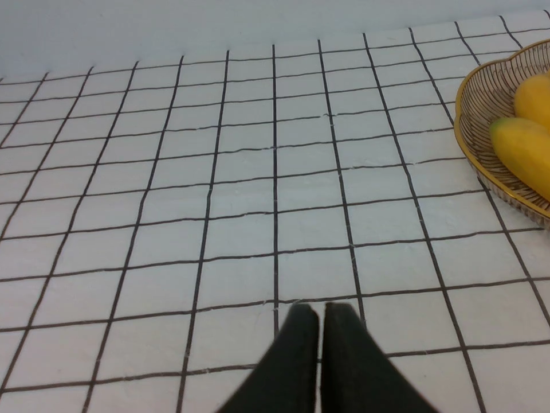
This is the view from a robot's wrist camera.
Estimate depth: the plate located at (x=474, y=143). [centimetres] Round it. 35
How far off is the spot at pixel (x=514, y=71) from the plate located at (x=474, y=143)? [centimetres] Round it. 9
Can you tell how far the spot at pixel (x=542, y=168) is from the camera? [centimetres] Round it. 31
